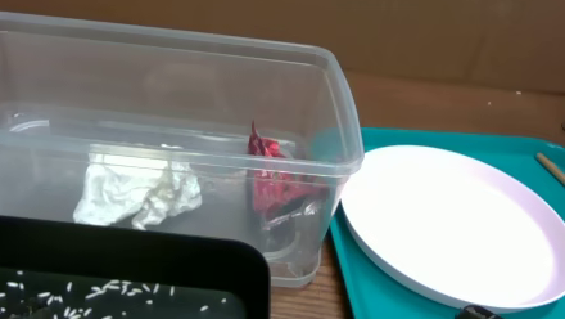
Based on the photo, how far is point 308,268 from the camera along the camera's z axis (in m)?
0.289

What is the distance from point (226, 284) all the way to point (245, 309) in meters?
0.020

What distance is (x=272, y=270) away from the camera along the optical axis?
0.932ft

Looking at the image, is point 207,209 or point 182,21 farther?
point 182,21

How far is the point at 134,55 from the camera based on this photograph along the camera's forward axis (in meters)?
0.374

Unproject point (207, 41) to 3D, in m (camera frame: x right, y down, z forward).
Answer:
(-0.067, -0.103, 0.369)

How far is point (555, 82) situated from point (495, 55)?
0.110 m

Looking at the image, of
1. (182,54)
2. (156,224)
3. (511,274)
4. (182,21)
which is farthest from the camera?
(182,21)

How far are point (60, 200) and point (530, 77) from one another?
649 mm

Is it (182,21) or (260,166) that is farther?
(182,21)

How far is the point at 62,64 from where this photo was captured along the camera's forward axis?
1.232 ft

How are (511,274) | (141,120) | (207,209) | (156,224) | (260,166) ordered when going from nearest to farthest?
(260,166) < (207,209) < (156,224) < (511,274) < (141,120)

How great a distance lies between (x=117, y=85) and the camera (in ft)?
1.281

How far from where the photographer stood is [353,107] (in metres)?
0.299

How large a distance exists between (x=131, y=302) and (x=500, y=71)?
1.959ft

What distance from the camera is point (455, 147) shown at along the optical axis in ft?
1.536

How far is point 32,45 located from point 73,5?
247 millimetres

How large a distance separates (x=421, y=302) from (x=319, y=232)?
97 millimetres

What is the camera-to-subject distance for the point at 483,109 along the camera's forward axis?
1.880ft

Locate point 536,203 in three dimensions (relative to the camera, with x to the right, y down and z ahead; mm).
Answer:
(223, 39, 379)

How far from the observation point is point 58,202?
0.828ft

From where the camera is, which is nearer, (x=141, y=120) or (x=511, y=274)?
(x=511, y=274)

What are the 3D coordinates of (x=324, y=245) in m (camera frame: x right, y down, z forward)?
(0.032, 0.068, 0.330)
